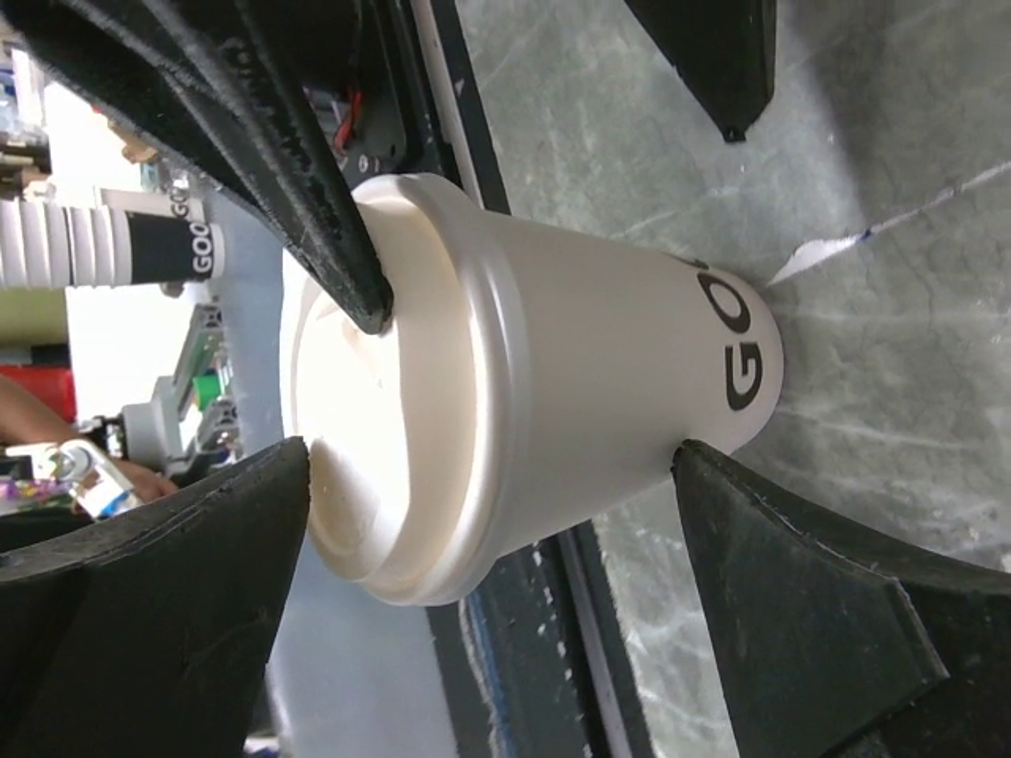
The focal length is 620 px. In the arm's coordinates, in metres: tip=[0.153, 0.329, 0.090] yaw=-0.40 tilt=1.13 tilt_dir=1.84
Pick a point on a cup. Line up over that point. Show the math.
Cup: at (539, 378)
Going straight down, the gripper lands at: (495, 452)
Offset right in the picture ≈ 0.039 m
Offset up in the picture ≈ 0.021 m
Picture right, in the arm's axes = (cos(yaw), sin(yaw)) = (cos(-0.40), sin(-0.40)) = (0.921, -0.389)
Picture up, in the arm's axes = (-sin(yaw), cos(yaw)) = (0.389, 0.921)
Move = offset right · picture right + offset up · picture up = 0.039 · (0.921, -0.389) + 0.021 · (0.389, 0.921) = (0.044, 0.004) m
New position = tip + move = (0.153, 0.329) + (0.044, 0.004) = (0.197, 0.333) m
Length of the move = √(0.044² + 0.004²) = 0.044 m
Lined up before moving (within 0.02 m)? 0.044 ≥ 0.02, so no
